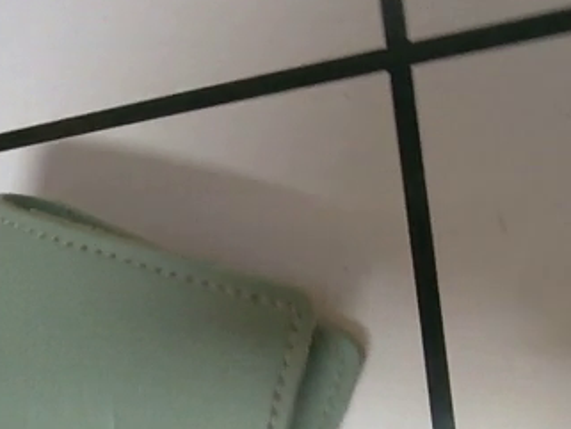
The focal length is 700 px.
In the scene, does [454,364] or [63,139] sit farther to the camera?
[63,139]

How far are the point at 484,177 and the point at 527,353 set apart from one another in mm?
30

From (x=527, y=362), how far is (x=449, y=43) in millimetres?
54

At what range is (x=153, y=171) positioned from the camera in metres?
0.140

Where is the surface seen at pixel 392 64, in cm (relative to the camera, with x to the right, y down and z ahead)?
(1.8, -2.5, 12.2)

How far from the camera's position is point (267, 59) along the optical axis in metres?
0.130

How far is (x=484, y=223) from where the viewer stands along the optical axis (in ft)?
0.391

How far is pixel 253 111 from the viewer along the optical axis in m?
0.131

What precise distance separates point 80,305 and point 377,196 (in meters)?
0.062

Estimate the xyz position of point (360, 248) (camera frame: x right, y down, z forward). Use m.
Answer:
(0.013, 0.006, 0.127)

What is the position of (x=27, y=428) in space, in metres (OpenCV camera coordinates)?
(-0.056, 0.046, 0.145)

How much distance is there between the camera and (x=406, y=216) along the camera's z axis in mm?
123

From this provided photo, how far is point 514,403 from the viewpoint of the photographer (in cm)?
12.0

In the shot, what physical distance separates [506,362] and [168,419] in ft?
0.201

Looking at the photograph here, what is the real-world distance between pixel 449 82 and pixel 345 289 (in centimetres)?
4.0

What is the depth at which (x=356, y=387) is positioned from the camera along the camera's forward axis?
0.424ft

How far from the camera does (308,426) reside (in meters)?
0.128

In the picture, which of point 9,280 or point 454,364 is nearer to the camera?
point 454,364

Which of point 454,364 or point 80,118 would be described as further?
point 80,118

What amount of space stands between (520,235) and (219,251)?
0.054 metres

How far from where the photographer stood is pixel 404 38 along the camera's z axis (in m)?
0.121
